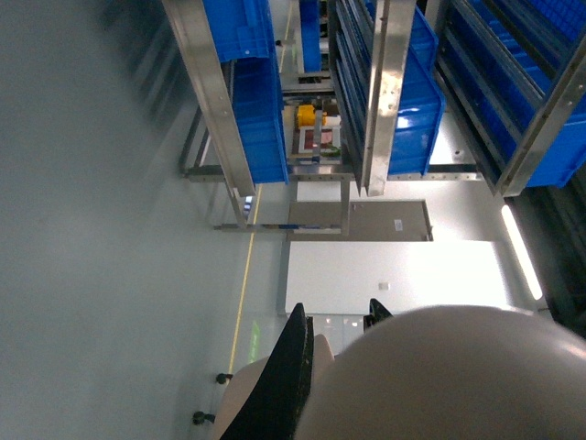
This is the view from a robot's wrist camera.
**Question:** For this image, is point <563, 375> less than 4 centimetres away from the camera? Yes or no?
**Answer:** no

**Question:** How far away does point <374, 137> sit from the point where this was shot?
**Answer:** 112.5 centimetres

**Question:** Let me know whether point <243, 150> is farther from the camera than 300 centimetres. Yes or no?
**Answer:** no

